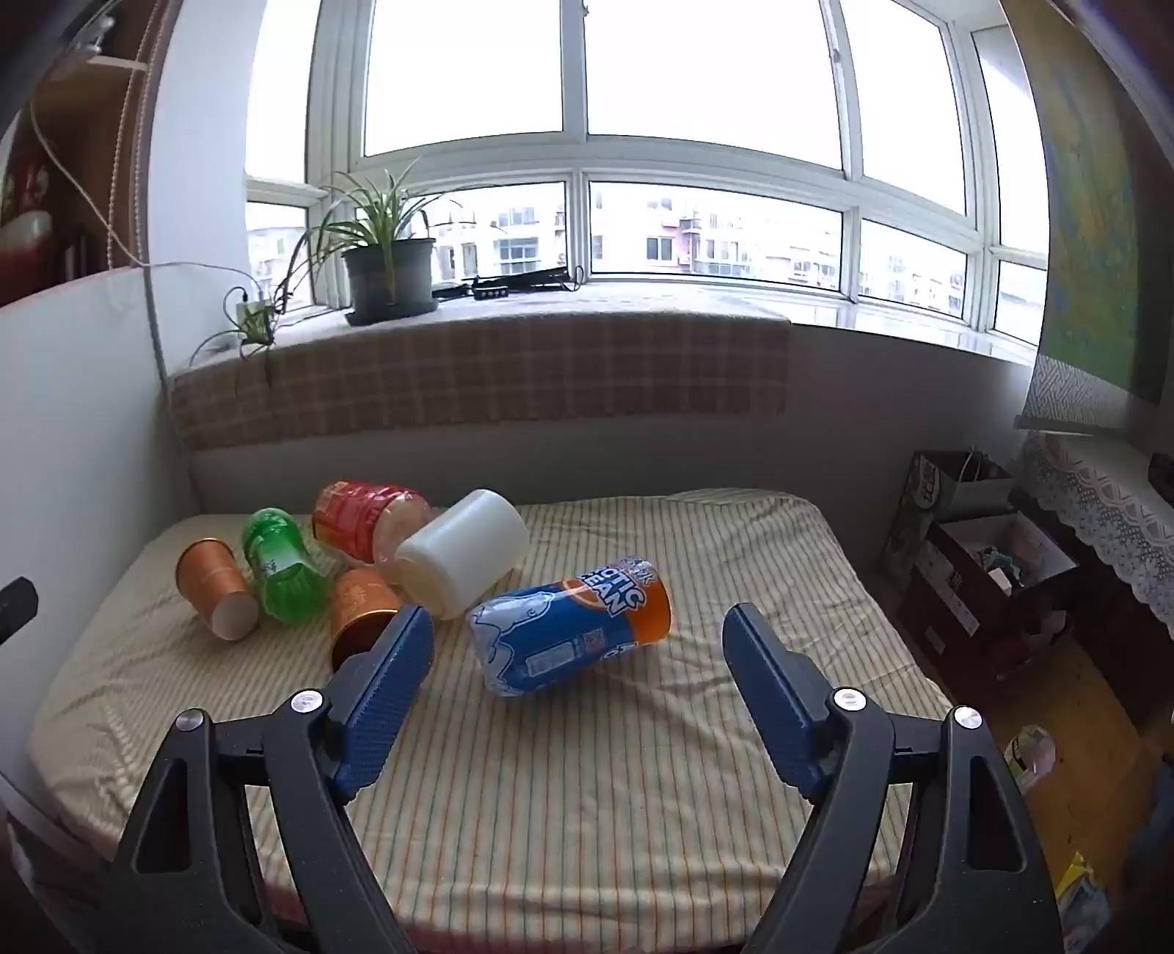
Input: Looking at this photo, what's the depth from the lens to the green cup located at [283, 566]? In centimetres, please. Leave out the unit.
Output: 30
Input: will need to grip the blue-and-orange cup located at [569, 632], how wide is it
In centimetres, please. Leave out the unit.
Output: 6
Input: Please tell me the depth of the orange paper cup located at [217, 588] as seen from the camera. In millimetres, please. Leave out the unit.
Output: 278
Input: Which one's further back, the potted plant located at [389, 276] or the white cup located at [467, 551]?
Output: potted plant
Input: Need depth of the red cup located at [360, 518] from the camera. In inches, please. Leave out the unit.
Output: 13
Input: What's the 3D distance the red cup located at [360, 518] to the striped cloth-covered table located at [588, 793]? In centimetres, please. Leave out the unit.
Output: 26
